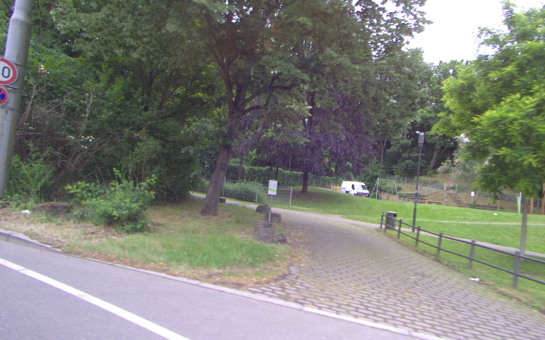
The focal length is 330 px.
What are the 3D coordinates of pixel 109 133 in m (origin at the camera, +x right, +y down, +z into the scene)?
(-5.34, -1.14, 11.36)

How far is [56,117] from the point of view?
35.5 ft

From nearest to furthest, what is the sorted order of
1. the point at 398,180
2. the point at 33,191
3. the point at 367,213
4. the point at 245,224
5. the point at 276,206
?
the point at 33,191
the point at 245,224
the point at 276,206
the point at 367,213
the point at 398,180

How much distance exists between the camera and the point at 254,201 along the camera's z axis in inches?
896

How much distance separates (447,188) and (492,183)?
38.5m

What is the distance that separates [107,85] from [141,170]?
3.82 m

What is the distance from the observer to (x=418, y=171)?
58368 mm

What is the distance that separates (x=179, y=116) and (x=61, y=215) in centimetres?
898

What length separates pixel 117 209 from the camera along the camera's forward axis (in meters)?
6.94

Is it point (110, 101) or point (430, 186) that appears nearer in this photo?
point (110, 101)

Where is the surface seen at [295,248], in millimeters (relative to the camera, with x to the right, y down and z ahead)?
(565, 1861, 8057)

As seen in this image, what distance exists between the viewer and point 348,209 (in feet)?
82.1

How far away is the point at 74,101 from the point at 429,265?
12.3 metres

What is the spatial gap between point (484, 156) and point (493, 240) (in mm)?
8677

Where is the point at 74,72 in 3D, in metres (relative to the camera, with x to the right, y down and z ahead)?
(-6.96, -3.27, 12.34)

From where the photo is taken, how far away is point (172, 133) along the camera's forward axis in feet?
43.0

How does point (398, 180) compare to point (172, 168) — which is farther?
point (398, 180)

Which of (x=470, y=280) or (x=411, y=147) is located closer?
(x=470, y=280)

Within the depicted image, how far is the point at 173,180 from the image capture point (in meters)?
13.1

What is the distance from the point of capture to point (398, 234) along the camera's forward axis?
1346 cm

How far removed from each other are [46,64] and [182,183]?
18.6ft

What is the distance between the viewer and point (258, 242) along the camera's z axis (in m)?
7.66

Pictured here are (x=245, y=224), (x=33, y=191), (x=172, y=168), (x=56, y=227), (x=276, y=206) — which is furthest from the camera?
(x=276, y=206)
